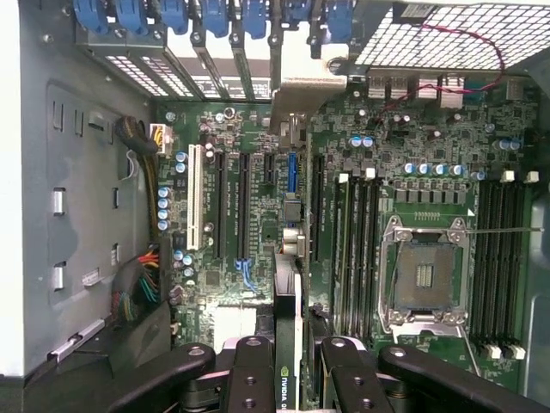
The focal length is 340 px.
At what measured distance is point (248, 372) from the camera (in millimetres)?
87

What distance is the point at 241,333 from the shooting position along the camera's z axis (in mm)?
289

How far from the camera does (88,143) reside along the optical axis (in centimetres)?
19.5

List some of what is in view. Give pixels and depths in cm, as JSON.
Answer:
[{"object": "dark gpu", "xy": [287, 343], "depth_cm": 12.4}, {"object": "green motherboard", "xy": [412, 198], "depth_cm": 28.1}]

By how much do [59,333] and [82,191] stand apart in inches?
2.99

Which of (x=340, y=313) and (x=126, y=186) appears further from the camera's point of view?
(x=340, y=313)

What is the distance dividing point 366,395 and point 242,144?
0.235 m

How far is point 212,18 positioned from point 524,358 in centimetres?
35.6

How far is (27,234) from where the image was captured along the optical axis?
14.7 centimetres

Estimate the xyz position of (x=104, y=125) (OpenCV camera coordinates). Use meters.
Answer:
(-0.107, -0.054, 0.212)

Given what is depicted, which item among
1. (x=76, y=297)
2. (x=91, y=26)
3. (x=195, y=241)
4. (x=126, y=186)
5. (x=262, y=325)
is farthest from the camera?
(x=195, y=241)

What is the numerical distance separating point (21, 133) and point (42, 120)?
16mm

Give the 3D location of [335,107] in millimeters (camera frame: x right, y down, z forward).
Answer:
(51, -86, 283)

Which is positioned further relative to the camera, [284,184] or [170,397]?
[284,184]

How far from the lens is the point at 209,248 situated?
28.9 cm

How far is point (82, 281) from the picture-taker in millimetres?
192

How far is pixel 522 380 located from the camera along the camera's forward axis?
0.962 feet

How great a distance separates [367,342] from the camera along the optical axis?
0.290 m
